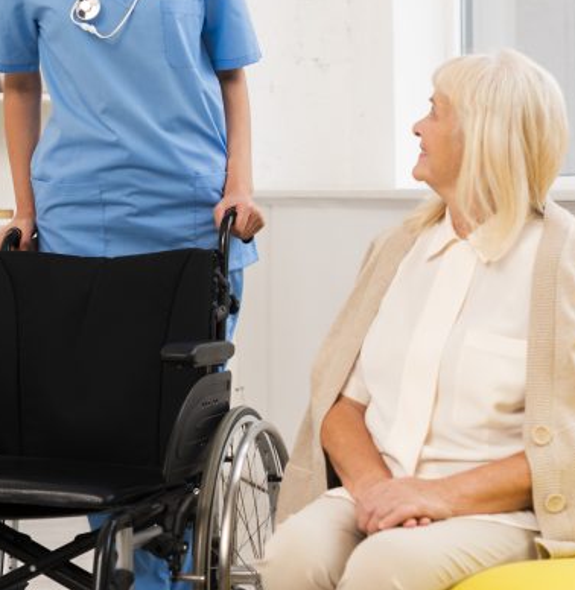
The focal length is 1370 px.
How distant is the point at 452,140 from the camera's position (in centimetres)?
179

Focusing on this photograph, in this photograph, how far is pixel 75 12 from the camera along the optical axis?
223 cm

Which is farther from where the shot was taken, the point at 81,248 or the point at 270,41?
the point at 270,41

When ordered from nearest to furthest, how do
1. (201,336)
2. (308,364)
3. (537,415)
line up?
(537,415)
(201,336)
(308,364)

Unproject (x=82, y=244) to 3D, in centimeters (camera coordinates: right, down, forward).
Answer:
(-34, -9, 229)

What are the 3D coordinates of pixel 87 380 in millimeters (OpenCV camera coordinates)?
(-312, 134, 2132)

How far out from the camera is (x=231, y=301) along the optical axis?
7.20 ft

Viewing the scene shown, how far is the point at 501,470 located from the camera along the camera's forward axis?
168 cm

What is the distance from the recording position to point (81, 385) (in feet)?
6.99

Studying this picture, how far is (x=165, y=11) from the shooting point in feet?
7.33

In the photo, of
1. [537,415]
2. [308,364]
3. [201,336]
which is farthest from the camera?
[308,364]

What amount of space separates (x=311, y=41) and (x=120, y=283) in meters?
2.05

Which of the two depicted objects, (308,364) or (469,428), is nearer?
(469,428)

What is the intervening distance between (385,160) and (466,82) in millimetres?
1972

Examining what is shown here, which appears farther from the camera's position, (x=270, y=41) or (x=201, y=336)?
(x=270, y=41)

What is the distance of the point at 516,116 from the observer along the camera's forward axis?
174cm

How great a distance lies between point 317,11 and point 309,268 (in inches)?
34.4

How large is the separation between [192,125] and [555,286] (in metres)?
0.81

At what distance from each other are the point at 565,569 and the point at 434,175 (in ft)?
1.80

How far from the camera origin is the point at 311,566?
1.63 meters

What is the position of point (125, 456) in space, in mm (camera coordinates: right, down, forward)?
(-248, 248, 2095)

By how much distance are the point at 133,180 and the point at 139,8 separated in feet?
0.92

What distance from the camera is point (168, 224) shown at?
2.28 meters
